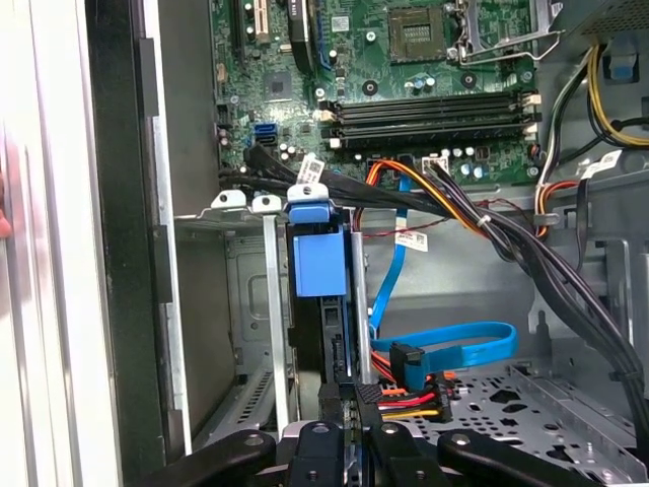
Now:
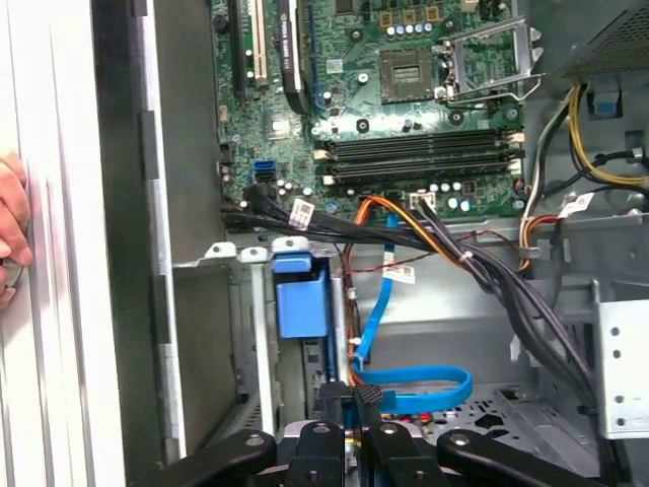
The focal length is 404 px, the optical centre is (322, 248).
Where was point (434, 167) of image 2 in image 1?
[446, 130]
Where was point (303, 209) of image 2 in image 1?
[312, 167]
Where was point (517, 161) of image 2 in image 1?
[534, 124]
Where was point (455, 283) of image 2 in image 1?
[468, 254]
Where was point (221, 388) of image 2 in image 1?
[220, 365]
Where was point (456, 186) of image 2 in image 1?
[469, 151]
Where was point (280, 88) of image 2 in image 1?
[282, 46]
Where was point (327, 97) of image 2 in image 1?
[332, 56]
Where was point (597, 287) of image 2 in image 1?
[626, 248]
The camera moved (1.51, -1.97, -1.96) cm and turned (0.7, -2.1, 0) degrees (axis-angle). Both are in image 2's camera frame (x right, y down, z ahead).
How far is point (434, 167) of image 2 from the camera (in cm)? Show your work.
Match in image 1: (446, 130)
Lens distortion: small
Corrected for the turn = (446, 130) rotated by (-0.7, 2.1, 0) degrees = (462, 134)
Disparity in y = 134 - 167 = -33 px
Pixels from centre = 134 - 248 = -114 px
Depth = (focal length × move down - pixels from centre × move ahead) / disparity = (404 × (-1.97) - (-114) × (-1.96)) / (-33) = (-795.88 - 223.44) / (-33) = -1019.32 / (-33) = 30.9 cm
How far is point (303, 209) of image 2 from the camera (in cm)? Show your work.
Match in image 1: (312, 167)
Lens distortion: small
Corrected for the turn = (312, 167) rotated by (-0.7, 2.1, 0) degrees = (327, 172)
Disparity in y = 172 - 209 = -37 px
Pixels from centre = 172 - 248 = -76 px
Depth = (focal length × move down - pixels from centre × move ahead) / disparity = (404 × (-1.97) - (-76) × (-1.96)) / (-37) = (-795.88 - 148.96) / (-37) = -944.84 / (-37) = 25.5 cm
